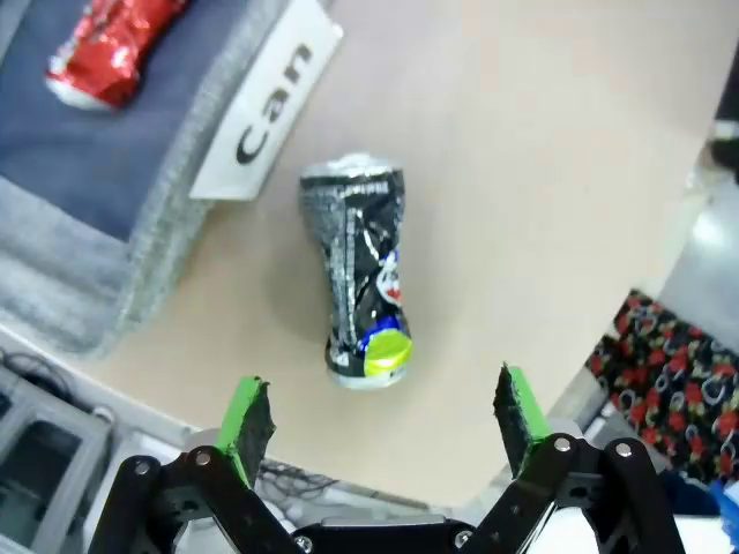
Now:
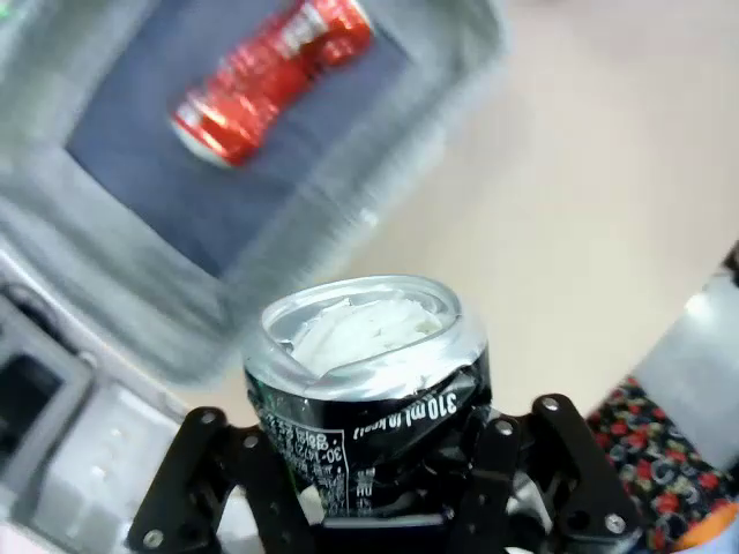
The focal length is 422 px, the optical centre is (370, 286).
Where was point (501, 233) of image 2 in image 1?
[438, 113]
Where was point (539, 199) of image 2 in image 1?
[471, 65]
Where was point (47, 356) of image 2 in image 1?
[62, 418]
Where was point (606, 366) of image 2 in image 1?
[618, 257]
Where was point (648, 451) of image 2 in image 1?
[694, 373]
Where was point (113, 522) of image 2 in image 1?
out of view
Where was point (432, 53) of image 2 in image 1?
out of view
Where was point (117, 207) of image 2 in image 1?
[23, 195]
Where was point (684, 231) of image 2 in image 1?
[658, 81]
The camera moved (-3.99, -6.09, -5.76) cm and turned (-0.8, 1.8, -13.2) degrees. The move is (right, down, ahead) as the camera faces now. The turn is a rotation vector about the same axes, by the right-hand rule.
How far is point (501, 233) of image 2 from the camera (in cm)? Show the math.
In image 1: (438, 113)
Lens distortion: too large to triangulate
Estimated depth ~ 30.6 cm
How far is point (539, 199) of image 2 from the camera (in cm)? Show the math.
In image 1: (471, 65)
Lens distortion: too large to triangulate
Estimated depth ~ 29.7 cm
